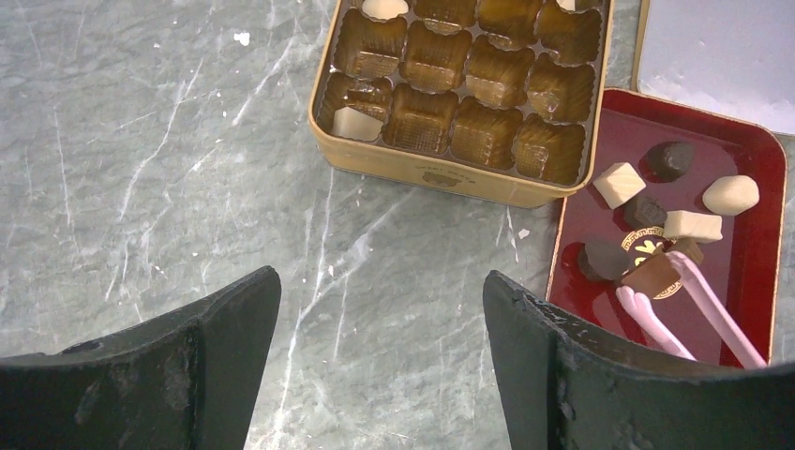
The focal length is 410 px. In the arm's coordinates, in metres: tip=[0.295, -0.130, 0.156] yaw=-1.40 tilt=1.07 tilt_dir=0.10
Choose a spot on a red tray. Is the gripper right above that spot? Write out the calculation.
Red tray: pixel (738, 149)
Where the gripper would land: (363, 287)
Error right in the image ~ 0.300 m
Error up in the image ~ 0.114 m
Image right, in the arm's axes = (cos(yaw), sin(yaw)) = (cos(-1.40), sin(-1.40)) = (0.170, -0.985)
Image up, in the arm's axes = (-sin(yaw), cos(yaw)) = (0.985, 0.170)
Move = error right * image right + error up * image up = 0.300 * (0.170, -0.985) + 0.114 * (0.985, 0.170) = (0.163, -0.276) m
Target = tip + move = (0.295, -0.130) + (0.163, -0.276) = (0.458, -0.406) m
Distance to move = sqrt(0.163**2 + (-0.276)**2) = 0.321 m
Lined up (within 0.02 m)? 0.321 >= 0.02, so no
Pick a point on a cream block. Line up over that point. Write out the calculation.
Cream block: pixel (620, 183)
Where the gripper would land: (363, 287)
Error right in the image ~ 0.185 m
Error up in the image ~ 0.077 m
Image right, in the arm's axes = (cos(yaw), sin(yaw)) = (cos(-1.40), sin(-1.40)) = (0.170, -0.985)
Image up, in the arm's axes = (-sin(yaw), cos(yaw)) = (0.985, 0.170)
Move = error right * image right + error up * image up = 0.185 * (0.170, -0.985) + 0.077 * (0.985, 0.170) = (0.107, -0.169) m
Target = tip + move = (0.295, -0.130) + (0.107, -0.169) = (0.402, -0.299) m
Distance to move = sqrt(0.107**2 + (-0.169)**2) = 0.200 m
Lined up to begin with (within 0.02 m)? 0.200 >= 0.02, so no
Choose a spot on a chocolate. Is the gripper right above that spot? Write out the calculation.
Chocolate: pixel (669, 157)
Where the gripper would land: (363, 287)
Error right in the image ~ 0.225 m
Error up in the image ~ 0.098 m
Image right, in the arm's axes = (cos(yaw), sin(yaw)) = (cos(-1.40), sin(-1.40)) = (0.170, -0.985)
Image up, in the arm's axes = (-sin(yaw), cos(yaw)) = (0.985, 0.170)
Move = error right * image right + error up * image up = 0.225 * (0.170, -0.985) + 0.098 * (0.985, 0.170) = (0.135, -0.205) m
Target = tip + move = (0.295, -0.130) + (0.135, -0.205) = (0.430, -0.335) m
Distance to move = sqrt(0.135**2 + (-0.205)**2) = 0.245 m
Lined up (within 0.02 m)? 0.245 >= 0.02, so no
